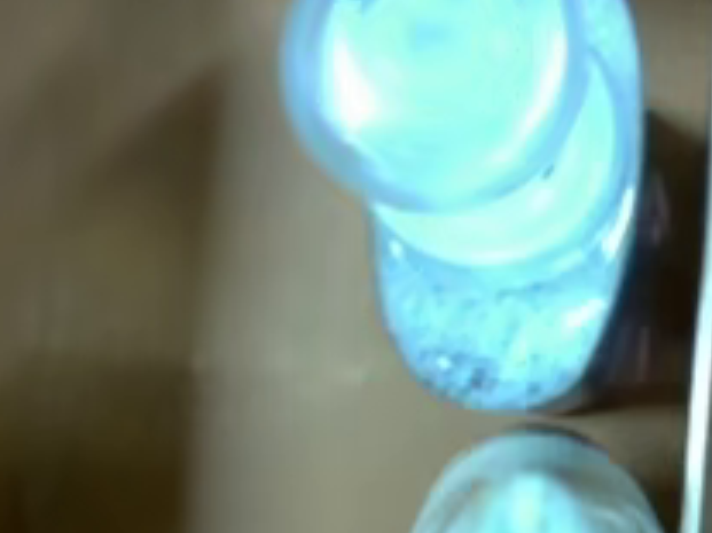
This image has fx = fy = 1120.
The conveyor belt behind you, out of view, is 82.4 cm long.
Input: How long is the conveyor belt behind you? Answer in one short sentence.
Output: The conveyor belt is 82.4 cm long.
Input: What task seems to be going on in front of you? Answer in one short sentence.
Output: It looks like items are being picked from or packed into a box, though the view doesn't make the exact task certain.
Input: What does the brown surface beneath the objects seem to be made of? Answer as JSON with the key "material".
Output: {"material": "cardboard"}
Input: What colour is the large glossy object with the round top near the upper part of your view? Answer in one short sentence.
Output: It is light blue.
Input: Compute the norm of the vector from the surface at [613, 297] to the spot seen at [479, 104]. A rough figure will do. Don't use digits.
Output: three inches
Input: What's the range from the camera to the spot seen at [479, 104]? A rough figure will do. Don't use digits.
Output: five inches
